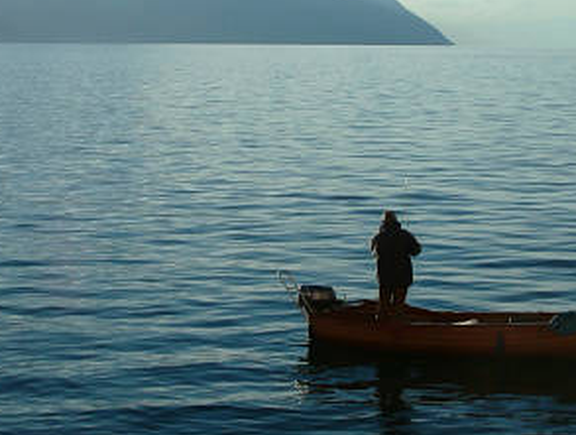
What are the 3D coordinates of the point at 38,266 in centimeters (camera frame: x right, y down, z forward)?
(-746, 146, 3447)

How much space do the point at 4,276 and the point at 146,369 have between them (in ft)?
34.4

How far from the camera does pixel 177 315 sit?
28693 millimetres

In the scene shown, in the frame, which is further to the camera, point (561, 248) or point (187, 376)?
point (561, 248)

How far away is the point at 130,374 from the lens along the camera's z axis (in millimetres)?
23666

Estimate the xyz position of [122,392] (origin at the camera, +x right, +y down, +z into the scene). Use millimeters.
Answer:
(-3215, 3410, 22466)

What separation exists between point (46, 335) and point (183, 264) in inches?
336

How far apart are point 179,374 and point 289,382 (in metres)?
2.28

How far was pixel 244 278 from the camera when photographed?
33.1m

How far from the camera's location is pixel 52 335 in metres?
26.8

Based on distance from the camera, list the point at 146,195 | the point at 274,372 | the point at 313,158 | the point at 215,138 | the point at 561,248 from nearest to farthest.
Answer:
the point at 274,372 → the point at 561,248 → the point at 146,195 → the point at 313,158 → the point at 215,138

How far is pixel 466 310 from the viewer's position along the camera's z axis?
96.4 feet

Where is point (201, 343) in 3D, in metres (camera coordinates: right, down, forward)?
(-1.97, 2.87, 26.20)

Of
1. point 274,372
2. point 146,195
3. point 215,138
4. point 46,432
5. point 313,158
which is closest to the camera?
point 46,432

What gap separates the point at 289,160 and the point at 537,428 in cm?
4273

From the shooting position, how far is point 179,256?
3604 cm

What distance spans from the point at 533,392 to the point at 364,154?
142 ft

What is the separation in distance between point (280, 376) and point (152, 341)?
12.9ft

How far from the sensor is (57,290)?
103 feet

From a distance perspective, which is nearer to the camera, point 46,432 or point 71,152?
point 46,432

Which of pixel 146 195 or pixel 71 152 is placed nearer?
pixel 146 195

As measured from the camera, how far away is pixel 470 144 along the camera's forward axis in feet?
236

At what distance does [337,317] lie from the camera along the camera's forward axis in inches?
1002
